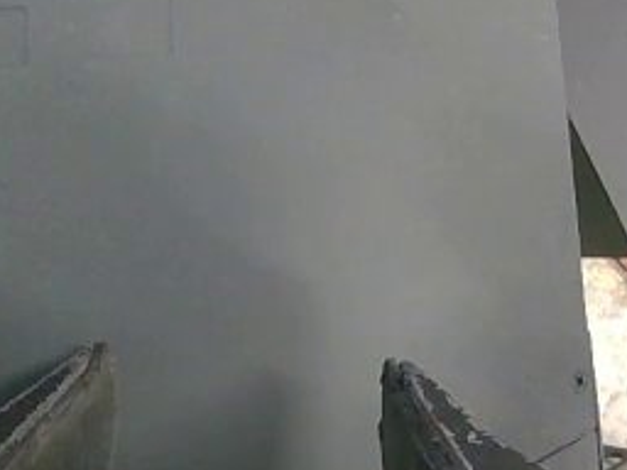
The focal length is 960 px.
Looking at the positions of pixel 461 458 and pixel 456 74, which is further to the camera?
pixel 456 74

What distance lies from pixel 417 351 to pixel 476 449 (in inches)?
3.85

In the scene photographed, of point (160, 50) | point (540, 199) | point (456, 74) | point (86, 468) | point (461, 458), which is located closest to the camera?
point (461, 458)

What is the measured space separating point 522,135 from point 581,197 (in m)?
0.069

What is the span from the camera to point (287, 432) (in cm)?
17.8

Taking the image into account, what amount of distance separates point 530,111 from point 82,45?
117mm

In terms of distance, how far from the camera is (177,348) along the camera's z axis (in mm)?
162

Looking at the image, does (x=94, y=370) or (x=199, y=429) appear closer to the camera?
(x=94, y=370)

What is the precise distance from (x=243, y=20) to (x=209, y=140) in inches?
0.91

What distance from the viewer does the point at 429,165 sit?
205 mm

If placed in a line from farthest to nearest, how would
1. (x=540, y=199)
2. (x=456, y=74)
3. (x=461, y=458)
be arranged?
(x=540, y=199) > (x=456, y=74) > (x=461, y=458)

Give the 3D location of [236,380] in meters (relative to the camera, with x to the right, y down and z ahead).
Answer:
(-0.014, 0.026, 0.170)

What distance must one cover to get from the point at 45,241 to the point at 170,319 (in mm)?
26

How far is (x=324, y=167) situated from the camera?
0.185 meters

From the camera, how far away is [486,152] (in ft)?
0.713

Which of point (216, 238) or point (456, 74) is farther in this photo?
point (456, 74)

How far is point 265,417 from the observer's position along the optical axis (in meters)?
0.175

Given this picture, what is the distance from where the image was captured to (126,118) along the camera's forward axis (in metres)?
0.155

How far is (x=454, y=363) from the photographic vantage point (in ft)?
0.692

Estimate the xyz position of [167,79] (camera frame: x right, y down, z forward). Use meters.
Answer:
(-0.024, -0.026, 0.161)

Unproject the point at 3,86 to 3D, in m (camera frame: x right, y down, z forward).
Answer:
(-0.046, -0.022, 0.141)

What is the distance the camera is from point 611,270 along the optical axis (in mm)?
329

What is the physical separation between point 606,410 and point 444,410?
22.7 cm
